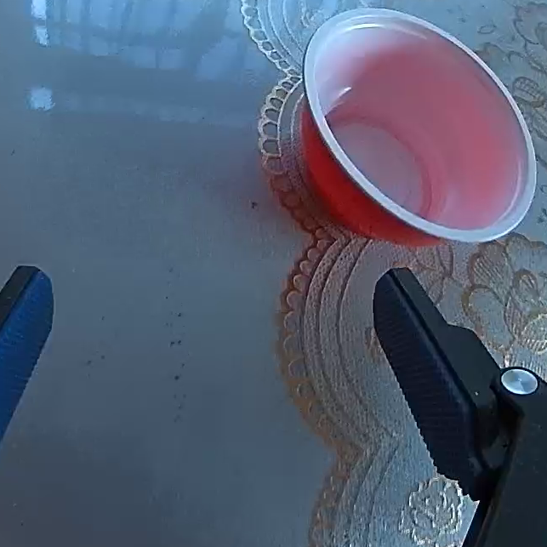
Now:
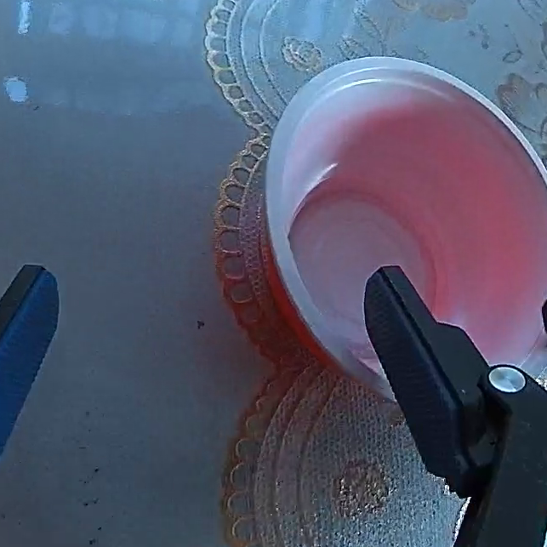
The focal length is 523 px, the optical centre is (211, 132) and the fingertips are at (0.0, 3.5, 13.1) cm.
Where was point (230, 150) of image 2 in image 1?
[266, 86]
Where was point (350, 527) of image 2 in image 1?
[382, 371]
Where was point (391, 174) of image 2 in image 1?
[392, 102]
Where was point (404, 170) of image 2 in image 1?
[402, 99]
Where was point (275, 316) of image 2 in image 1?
[311, 199]
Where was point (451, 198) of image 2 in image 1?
[438, 118]
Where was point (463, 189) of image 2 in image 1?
[446, 110]
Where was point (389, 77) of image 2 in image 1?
[386, 24]
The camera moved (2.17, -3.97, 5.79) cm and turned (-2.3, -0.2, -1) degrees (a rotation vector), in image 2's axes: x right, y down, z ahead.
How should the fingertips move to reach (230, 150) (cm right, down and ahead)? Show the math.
Match in image 1: (266, 86)
Lens distortion: small
Corrected for the turn = (266, 86) rotated by (2.3, 0.2, 1) degrees = (269, 66)
Parallax in y = 66 − 150 = -84 px
Pixels from centre = 66 − 132 = -66 px
Depth = (focal length × move down − pixels from centre × move ahead) / parallax = (523 × (-3.97) − (-66) × 5.79) / (-84) = (-2076.31 − (-382.14)) / (-84) = -1694.17 / (-84) = 20.2 cm
Right of the camera = (x − centre x) × depth / focal length = (230 − 211) × 20.2 / 523 = 0.7 cm
Down from the camera = (y − centre y) × depth / focal length = (150 − 132) × 20.2 / 523 = 0.7 cm
Offset = (right, down, depth) − fingertips = (0.7, 0.7, 20.2) − (0.0, 3.5, 13.1) = (0.7, -2.8, 7.1) cm
Between the fingers? no
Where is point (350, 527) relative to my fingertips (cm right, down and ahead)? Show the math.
Match in image 1: (382, 371)
Lens distortion: too large to triangulate
Depth by eye ≈ 13.1 cm
Right of the camera ≈ 4.5 cm
Down from the camera ≈ 13.0 cm
Offset = (right, down, depth) − fingertips = (4.5, 13.0, 13.1) − (0.0, 3.5, 13.1) = (4.5, 9.5, 0.0) cm
Between the fingers? no
